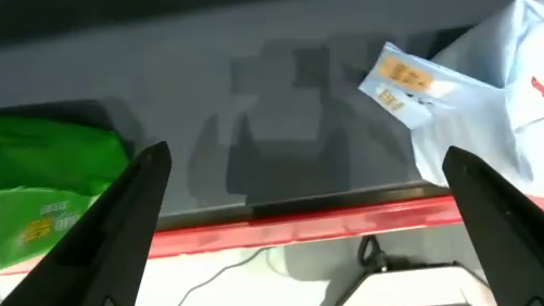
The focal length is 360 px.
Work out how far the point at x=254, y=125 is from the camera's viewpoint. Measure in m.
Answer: 0.232m.
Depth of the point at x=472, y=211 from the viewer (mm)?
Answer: 107mm.
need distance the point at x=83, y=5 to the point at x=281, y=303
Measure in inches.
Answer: 42.6in.
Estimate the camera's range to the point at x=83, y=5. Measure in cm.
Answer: 25.7cm.
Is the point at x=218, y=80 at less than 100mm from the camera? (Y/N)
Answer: N.
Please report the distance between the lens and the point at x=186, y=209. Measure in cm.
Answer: 22.8cm.
